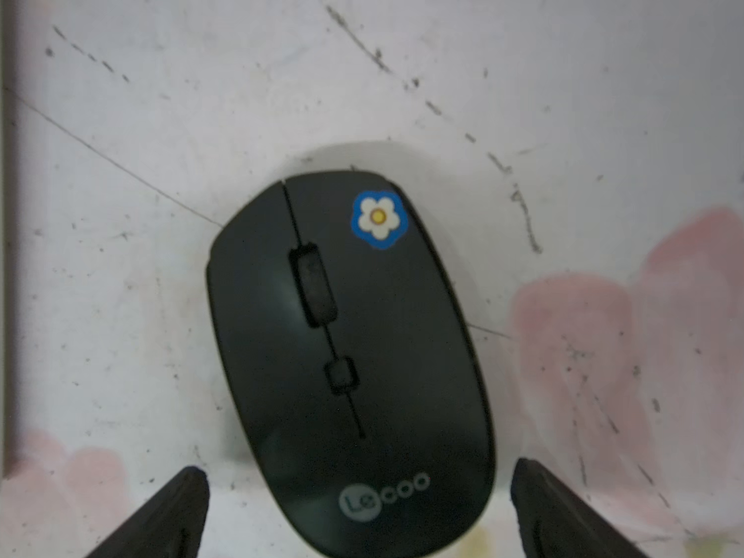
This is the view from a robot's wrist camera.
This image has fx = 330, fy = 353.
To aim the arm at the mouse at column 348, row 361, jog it 3 mm to the left and 41 mm up.
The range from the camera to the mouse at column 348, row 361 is 75 mm.
